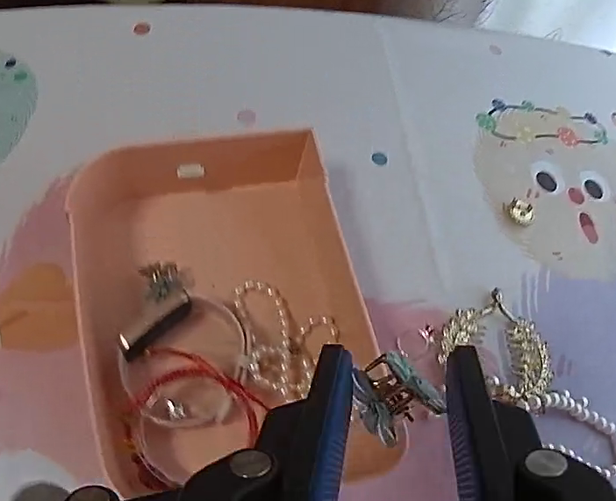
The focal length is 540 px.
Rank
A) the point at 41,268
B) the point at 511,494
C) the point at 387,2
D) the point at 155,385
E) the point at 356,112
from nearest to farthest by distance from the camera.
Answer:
the point at 511,494 → the point at 155,385 → the point at 41,268 → the point at 356,112 → the point at 387,2

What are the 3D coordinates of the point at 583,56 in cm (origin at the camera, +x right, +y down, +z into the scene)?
(27.3, -19.5, 46.5)

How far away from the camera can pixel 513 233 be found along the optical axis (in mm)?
344

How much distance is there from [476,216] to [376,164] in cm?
7.4

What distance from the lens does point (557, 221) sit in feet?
1.169

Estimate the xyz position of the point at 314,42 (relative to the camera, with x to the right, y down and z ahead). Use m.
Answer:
(0.002, -0.158, 0.394)

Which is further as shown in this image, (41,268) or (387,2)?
(387,2)

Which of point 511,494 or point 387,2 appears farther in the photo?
point 387,2

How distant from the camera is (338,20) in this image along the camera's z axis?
0.410 metres

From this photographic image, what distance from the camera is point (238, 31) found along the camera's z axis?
1.260ft

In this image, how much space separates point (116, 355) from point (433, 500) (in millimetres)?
174

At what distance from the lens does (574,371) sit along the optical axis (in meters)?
0.303

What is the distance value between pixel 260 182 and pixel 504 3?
45.4 centimetres

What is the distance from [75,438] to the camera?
24.0 centimetres

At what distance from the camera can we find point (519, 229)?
346 millimetres

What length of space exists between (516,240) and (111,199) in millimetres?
255

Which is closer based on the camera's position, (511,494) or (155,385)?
(511,494)

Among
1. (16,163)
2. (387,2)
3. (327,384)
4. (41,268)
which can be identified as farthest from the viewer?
(387,2)

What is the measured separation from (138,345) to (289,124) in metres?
0.179

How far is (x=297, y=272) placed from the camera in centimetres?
30.1

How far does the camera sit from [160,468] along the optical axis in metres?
0.231

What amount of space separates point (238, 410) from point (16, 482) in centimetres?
12.4

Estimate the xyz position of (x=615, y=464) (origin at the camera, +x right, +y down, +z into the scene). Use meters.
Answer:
(0.182, 0.137, 0.274)
